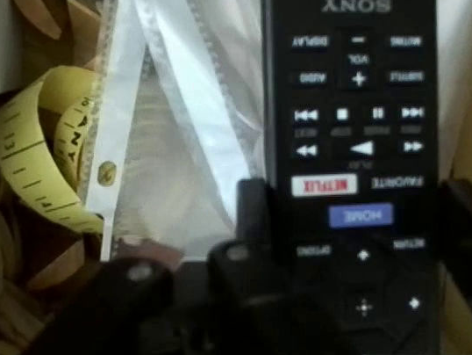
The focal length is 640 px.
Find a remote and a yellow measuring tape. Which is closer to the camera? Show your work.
Remote: at (351, 64), depth: about 15.6 cm
Yellow measuring tape: at (39, 170), depth: about 22.3 cm
Compare the depths: 15.6 < 22.3
Closer to the camera: remote
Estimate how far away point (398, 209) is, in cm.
15.8
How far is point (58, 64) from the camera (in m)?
0.262
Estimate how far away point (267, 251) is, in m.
0.128
